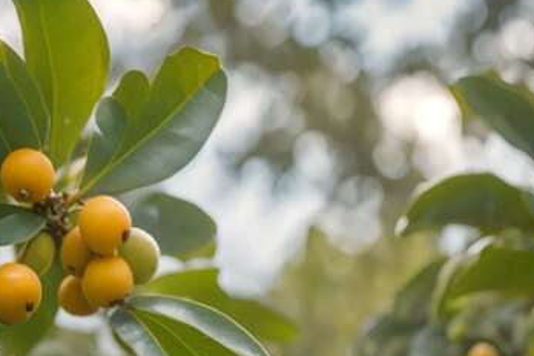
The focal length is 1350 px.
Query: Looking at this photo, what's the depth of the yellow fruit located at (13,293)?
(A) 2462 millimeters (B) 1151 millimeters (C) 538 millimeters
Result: (C) 538 millimeters
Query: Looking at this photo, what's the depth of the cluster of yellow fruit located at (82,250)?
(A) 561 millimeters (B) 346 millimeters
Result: (A) 561 millimeters
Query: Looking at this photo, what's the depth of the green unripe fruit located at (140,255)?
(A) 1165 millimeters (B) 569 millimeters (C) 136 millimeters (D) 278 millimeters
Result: (B) 569 millimeters
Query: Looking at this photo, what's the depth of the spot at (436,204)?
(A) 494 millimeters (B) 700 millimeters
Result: (B) 700 millimeters
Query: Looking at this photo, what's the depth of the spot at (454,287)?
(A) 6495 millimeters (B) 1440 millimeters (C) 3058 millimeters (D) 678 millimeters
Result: (D) 678 millimeters
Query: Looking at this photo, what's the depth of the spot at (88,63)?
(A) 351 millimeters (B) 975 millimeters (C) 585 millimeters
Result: (C) 585 millimeters
